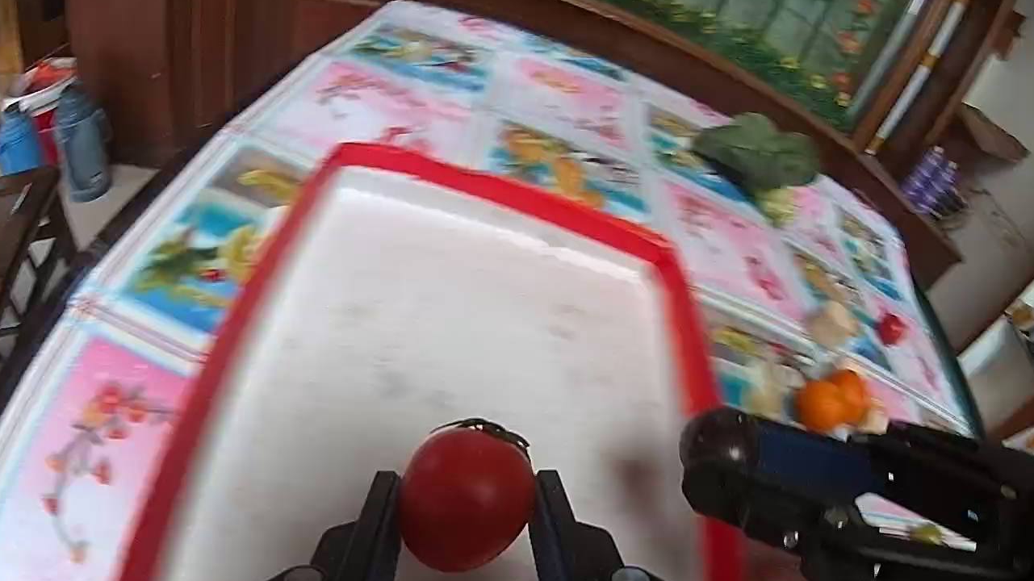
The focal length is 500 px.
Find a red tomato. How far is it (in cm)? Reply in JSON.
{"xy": [468, 480], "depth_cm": 10.4}
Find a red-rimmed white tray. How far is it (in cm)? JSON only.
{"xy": [414, 294], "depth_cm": 22.4}
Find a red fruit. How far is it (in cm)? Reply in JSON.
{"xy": [889, 328], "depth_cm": 33.8}
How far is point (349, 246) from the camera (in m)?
0.232
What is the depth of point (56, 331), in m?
0.153
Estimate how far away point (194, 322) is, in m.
0.184
